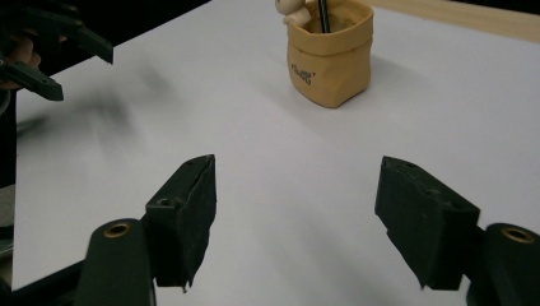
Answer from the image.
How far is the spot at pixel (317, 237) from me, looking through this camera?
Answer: about 19.0 cm
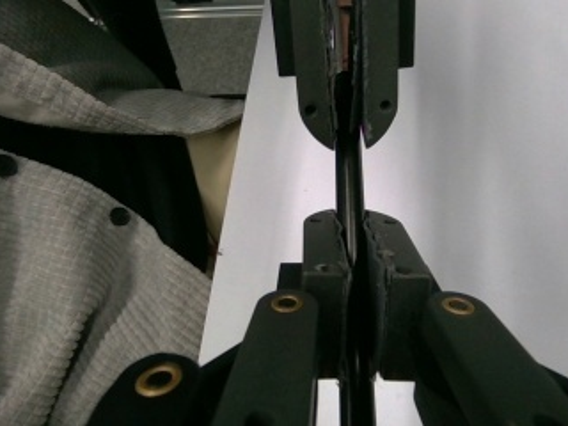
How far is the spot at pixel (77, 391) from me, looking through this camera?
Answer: about 27.5 cm
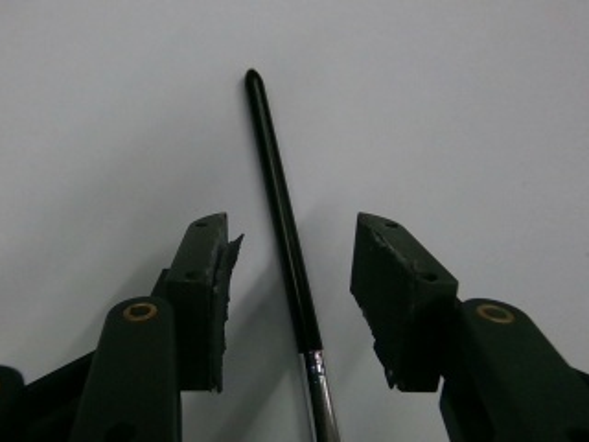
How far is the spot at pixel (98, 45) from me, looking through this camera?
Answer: about 15.1 cm
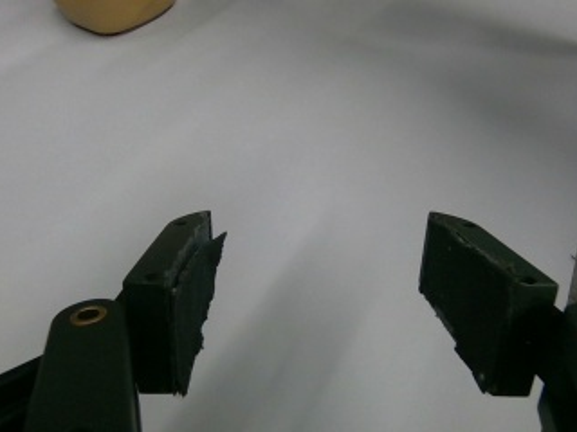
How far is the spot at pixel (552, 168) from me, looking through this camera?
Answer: about 25.1 cm
